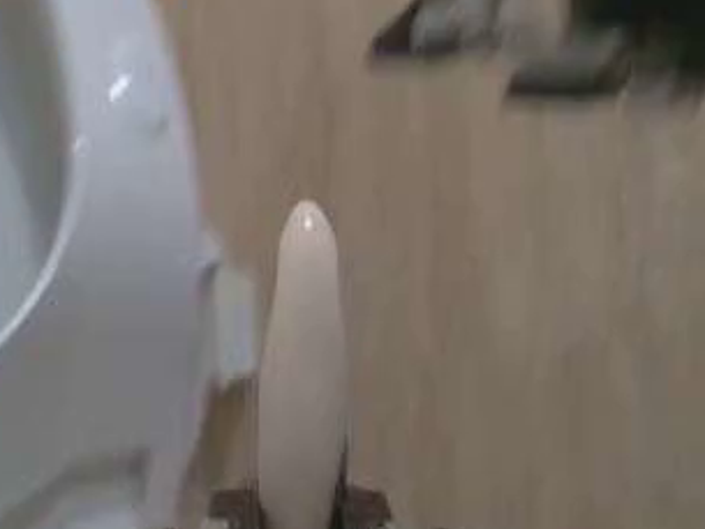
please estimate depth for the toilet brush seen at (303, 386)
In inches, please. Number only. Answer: 6.7
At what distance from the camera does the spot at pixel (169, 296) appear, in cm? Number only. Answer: 43.4
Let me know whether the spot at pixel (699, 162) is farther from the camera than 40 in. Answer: No.
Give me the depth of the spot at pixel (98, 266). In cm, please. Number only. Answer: 39.4
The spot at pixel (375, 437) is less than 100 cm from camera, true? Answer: Yes.
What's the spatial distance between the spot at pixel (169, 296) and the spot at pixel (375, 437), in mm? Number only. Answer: 299
